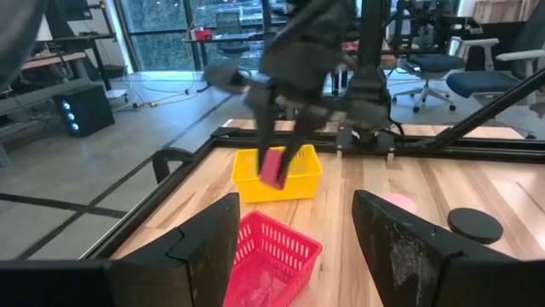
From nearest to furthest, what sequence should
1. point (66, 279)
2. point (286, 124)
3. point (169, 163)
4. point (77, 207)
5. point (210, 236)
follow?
1. point (66, 279)
2. point (210, 236)
3. point (169, 163)
4. point (286, 124)
5. point (77, 207)

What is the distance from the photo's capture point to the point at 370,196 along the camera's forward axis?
0.324 ft

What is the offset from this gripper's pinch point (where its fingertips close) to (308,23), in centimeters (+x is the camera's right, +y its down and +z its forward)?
(2.1, -13.7, 13.5)

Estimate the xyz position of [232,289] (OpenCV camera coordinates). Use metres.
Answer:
(-0.051, 0.163, 0.336)

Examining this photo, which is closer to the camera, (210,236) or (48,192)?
(210,236)

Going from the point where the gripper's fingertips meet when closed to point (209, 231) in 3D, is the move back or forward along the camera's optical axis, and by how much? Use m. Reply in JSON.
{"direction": "back", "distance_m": 0.038}

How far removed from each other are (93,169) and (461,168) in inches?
108.93

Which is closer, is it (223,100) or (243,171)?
(243,171)

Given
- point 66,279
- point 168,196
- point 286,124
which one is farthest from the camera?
point 286,124

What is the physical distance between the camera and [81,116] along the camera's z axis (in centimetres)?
309.0

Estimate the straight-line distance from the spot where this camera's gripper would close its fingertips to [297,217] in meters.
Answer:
0.348

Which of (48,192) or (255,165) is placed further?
(48,192)

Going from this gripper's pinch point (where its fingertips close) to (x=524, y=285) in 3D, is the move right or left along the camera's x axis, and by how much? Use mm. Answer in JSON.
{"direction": "right", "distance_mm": 28}

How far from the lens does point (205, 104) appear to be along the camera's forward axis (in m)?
3.859

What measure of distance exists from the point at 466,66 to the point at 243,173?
9.775 ft

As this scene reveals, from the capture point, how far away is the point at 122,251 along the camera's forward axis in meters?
0.408

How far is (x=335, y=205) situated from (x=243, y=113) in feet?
9.993

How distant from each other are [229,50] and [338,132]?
4442 mm

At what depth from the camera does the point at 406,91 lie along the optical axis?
3.217 metres

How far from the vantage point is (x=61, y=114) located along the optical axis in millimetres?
3062

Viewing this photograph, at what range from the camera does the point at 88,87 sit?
10.429ft

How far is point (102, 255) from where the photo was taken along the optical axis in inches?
15.37

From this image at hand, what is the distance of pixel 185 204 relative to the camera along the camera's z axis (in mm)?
499

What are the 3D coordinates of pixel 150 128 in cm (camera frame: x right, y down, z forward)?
(-145.9, -32.8, 323.6)

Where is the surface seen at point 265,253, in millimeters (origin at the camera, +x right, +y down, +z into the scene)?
(-12, 134, 380)

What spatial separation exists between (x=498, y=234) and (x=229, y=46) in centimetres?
485.6

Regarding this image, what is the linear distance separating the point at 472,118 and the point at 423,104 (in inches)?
112.14
